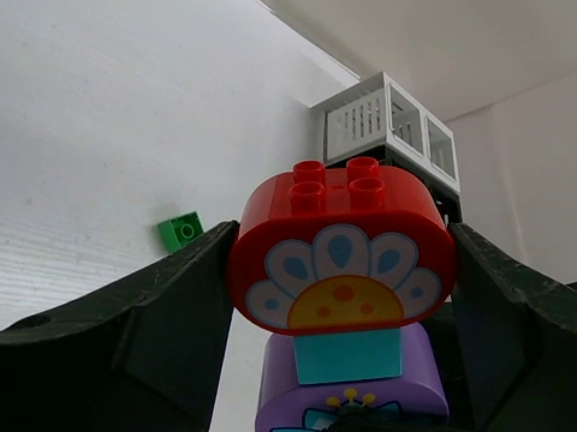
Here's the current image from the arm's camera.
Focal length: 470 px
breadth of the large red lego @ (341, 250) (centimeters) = 6
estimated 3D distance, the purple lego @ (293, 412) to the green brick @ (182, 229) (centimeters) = 33
